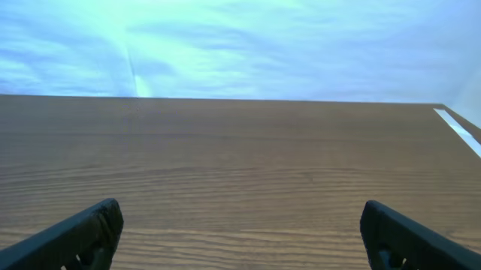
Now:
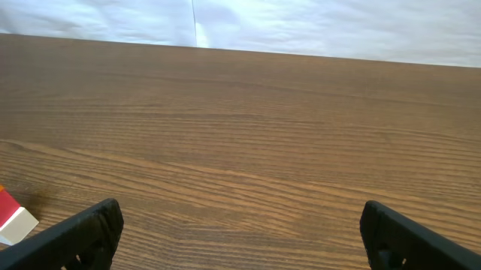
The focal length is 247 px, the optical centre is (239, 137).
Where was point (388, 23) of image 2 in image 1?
[306, 71]
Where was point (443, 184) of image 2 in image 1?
[353, 215]
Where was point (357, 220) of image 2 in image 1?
[284, 262]
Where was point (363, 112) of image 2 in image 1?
[290, 153]
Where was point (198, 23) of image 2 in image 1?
[137, 75]
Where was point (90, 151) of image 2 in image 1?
[20, 228]
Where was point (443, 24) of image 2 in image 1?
[347, 71]
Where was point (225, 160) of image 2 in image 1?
[166, 219]
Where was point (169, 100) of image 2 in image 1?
[109, 159]
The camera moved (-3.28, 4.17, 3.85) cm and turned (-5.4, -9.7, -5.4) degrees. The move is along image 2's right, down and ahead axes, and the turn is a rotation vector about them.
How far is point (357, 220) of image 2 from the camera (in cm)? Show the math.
Match in image 1: (284, 262)
Lens distortion: small
Corrected for the turn = (284, 262) rotated by (5.4, 9.7, 5.4) degrees = (315, 244)
Parallax in x = 315 - 357 = -42 px
Pixels from centre = 315 - 239 = 76 px
Depth = (focal length * move right - pixels from centre * move ahead) / parallax = (247 * (-3.28) - 76 * 3.85) / (-42) = (-810.16 - 292.6) / (-42) = -1102.76 / (-42) = 26.3 cm
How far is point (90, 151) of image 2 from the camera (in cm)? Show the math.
Match in image 1: (20, 228)
Lens distortion: small
Corrected for the turn = (20, 228) rotated by (5.4, 9.7, 5.4) degrees = (84, 177)
Parallax in y = 177 - 151 = 26 px
Pixels from centre = 177 - 137 = 40 px
Depth = (focal length * move down - pixels from centre * move ahead) / parallax = (247 * 4.17 - 40 * 3.85) / 26 = (1029.99 - 154) / 26 = 875.99 / 26 = 33.7 cm
